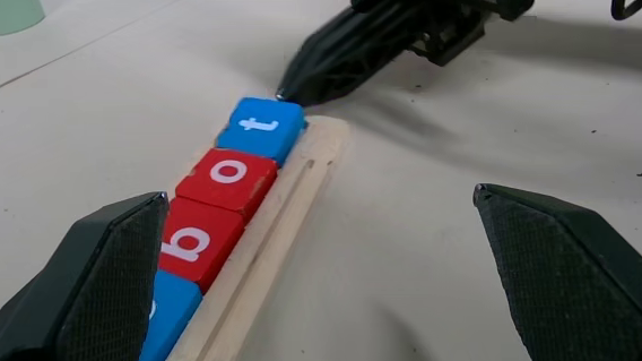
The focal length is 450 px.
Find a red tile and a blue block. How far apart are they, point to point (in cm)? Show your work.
Red tile: pixel (230, 179), depth ≈ 16.9 cm
Blue block: pixel (265, 128), depth ≈ 18.8 cm
Difference in the image plane ≈ 2.5 cm
Depth difference = 18.8 - 16.9 = 1.9 cm
Total distance = √(difference in the image plane² + depth difference²) = √(2.5² + 1.9²) = 3.1 cm
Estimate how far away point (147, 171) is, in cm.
19.8
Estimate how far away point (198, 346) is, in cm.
12.7
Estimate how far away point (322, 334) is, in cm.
13.1
